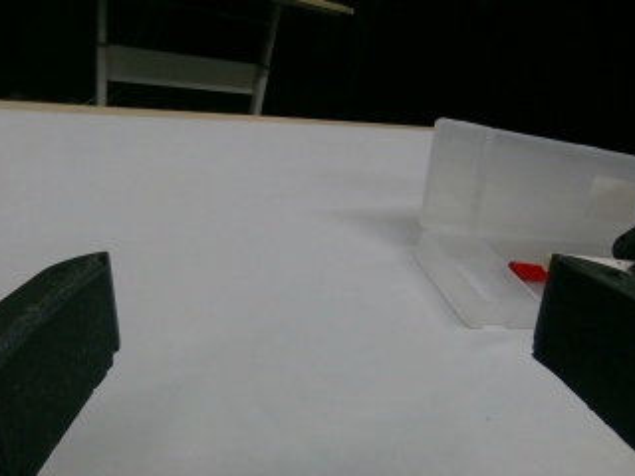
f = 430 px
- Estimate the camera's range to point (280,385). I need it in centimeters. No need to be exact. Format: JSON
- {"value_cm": 18}
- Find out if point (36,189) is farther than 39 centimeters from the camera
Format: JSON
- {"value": false}
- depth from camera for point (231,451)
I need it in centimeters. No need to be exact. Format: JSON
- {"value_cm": 15}
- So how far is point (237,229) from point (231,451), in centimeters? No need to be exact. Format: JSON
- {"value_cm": 15}
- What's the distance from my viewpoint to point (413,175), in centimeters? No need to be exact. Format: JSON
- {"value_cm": 44}
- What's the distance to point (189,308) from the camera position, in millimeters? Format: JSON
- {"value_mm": 199}
